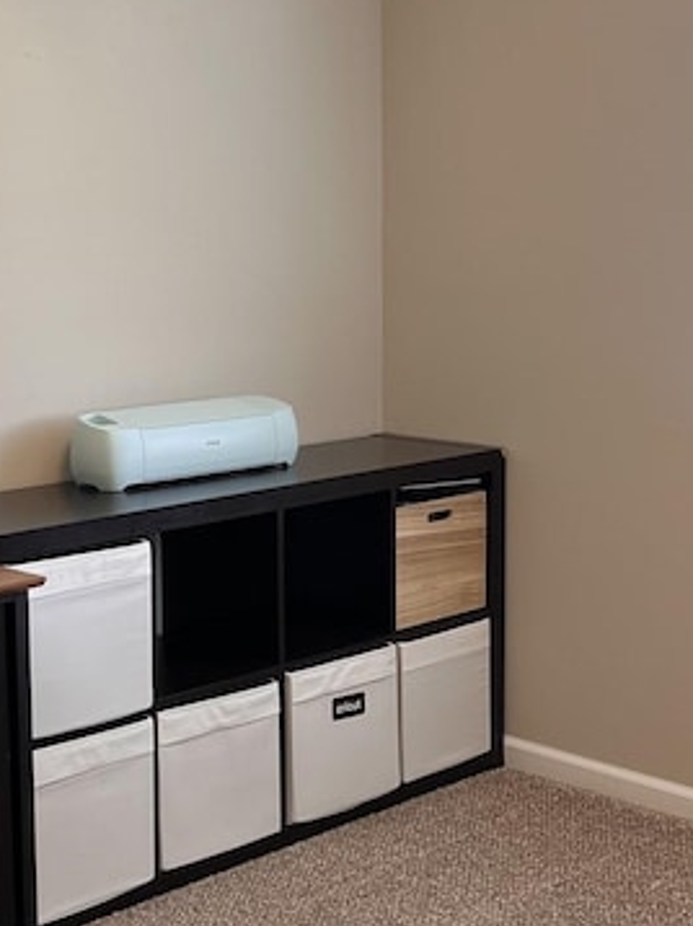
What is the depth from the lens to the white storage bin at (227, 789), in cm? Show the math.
Edges: (276, 682), (162, 872)
Actual size across the view ≈ 46.5 cm
Apparent size = √((276 − 162)² + (872 − 682)²) = 222 px
Focal length ≈ 1650 px
Distance from the camera = focal length × actual size / apparent size = 1650 × 46.5 / 222 = 345.6 cm
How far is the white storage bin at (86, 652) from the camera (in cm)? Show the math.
Edges: (85, 552), (85, 730)
Actual size across the view ≈ 34.5 cm
Apparent size = 730 − 552 = 178 px
Distance from the camera = focal length × actual size / apparent size = 1650 × 34.5 / 178 = 319.8 cm
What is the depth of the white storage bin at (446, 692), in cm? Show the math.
Edges: (445, 630), (447, 773)
Actual size across the view ≈ 33.8 cm
Apparent size = √((447 − 445)² + (773 − 630)²) = 143 px
Distance from the camera = focal length × actual size / apparent size = 1650 × 33.8 / 143 = 390.0 cm
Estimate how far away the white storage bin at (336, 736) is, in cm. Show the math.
Edges: (339, 659), (343, 815)
Actual size across the view ≈ 34.8 cm
Apparent size = √((343 − 339)² + (815 − 659)²) = 156 px
Distance from the camera = focal length × actual size / apparent size = 1650 × 34.8 / 156 = 368.1 cm
